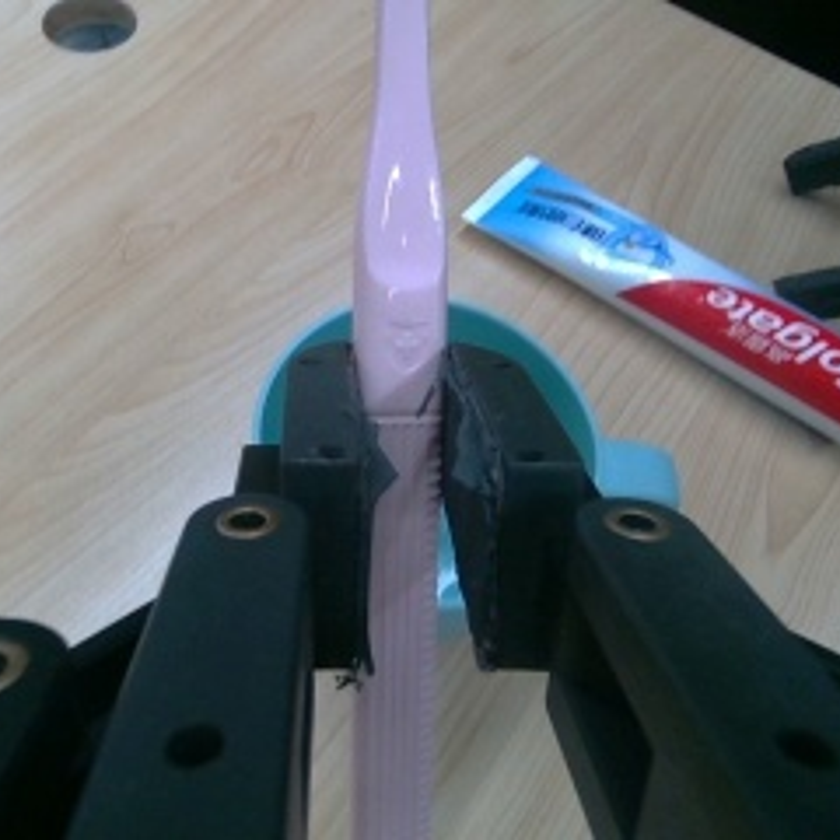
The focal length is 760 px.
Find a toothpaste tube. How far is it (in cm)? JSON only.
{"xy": [831, 379], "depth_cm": 29.5}
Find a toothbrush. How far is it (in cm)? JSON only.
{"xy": [397, 323], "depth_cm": 10.0}
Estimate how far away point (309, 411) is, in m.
0.09
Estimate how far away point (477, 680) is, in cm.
26.1
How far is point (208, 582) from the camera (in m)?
0.07
